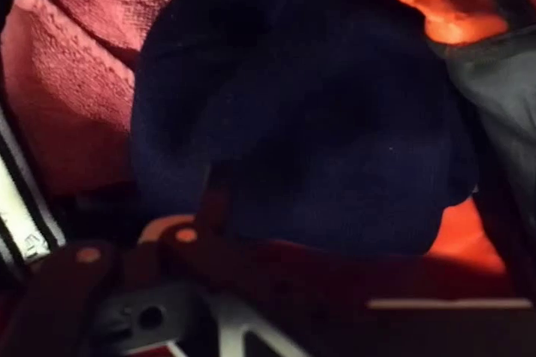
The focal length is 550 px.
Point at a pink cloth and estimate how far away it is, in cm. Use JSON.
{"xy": [86, 10], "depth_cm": 27.1}
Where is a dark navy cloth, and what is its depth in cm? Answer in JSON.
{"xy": [296, 92], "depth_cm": 24.8}
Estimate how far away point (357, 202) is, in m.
0.275
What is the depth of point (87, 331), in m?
0.088
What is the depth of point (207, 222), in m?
0.123
